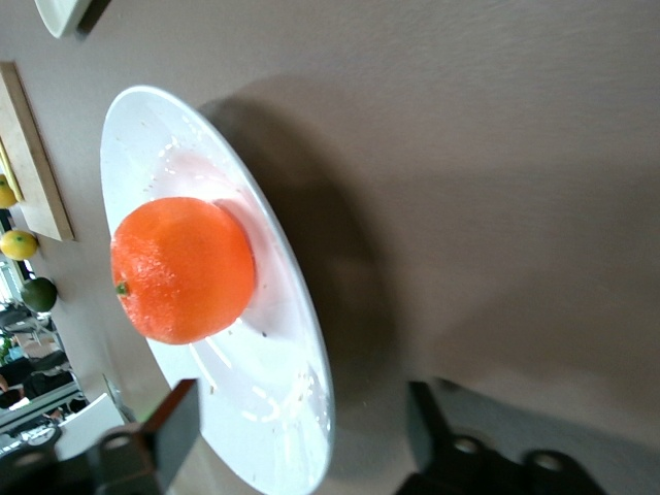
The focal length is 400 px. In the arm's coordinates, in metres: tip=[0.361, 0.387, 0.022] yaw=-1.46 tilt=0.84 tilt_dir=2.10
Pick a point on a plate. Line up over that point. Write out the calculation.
Plate: at (262, 370)
Where the gripper would land: (319, 385)
Error right in the picture ≈ -0.060 m
Error up in the picture ≈ -0.036 m (measured in the arm's xy plane; from this camera angle, the point appears above the landing spot)
Picture right, in the arm's axes = (cos(yaw), sin(yaw)) = (cos(-1.46), sin(-1.46)) = (0.111, -0.994)
Picture up, in the arm's axes = (-sin(yaw), cos(yaw)) = (0.994, 0.111)
Move = error right × picture right + error up × picture up = -0.060 × (0.111, -0.994) + (-0.036) × (0.994, 0.111) = (-0.042, 0.056) m
New position = tip + move = (0.361, 0.387) + (-0.042, 0.056) = (0.319, 0.443) m
Length of the move = √((-0.042)² + 0.056²) = 0.070 m
Already lined up (within 0.02 m)? 0.070 ≥ 0.02, so no
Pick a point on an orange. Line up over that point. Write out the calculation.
Orange: at (179, 250)
Where the gripper would land: (319, 385)
Error right in the picture ≈ -0.064 m
Error up in the picture ≈ 0.049 m
Picture right, in the arm's axes = (cos(yaw), sin(yaw)) = (cos(-1.46), sin(-1.46)) = (0.111, -0.994)
Picture up, in the arm's axes = (-sin(yaw), cos(yaw)) = (0.994, 0.111)
Move = error right × picture right + error up × picture up = -0.064 × (0.111, -0.994) + 0.049 × (0.994, 0.111) = (0.042, 0.069) m
New position = tip + move = (0.361, 0.387) + (0.042, 0.069) = (0.403, 0.456) m
Length of the move = √(0.042² + 0.069²) = 0.081 m
Already lined up (within 0.02 m)? 0.081 ≥ 0.02, so no
